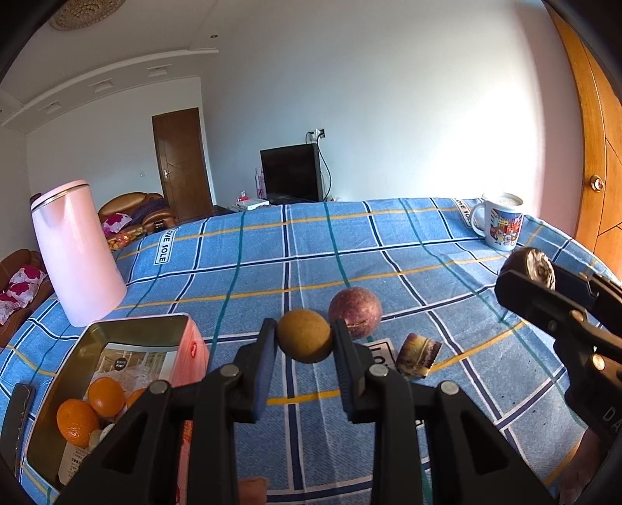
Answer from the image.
**How far is the spot at pixel (133,127) from me, looking through this camera, in cm?**
269.3

**Say the depth of the purple-red fruit. Report lengths in cm.**
19.5

**Is there a printed mug in view?**
Yep

**Which is closer to the camera if you compare the metal tin at (117,338) and the spot at pixel (217,199)?**
metal tin at (117,338)

**nearer the camera? the spot at pixel (245,394) or the spot at pixel (233,181)**
spot at pixel (245,394)

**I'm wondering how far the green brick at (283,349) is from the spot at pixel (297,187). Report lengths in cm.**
Not in the image

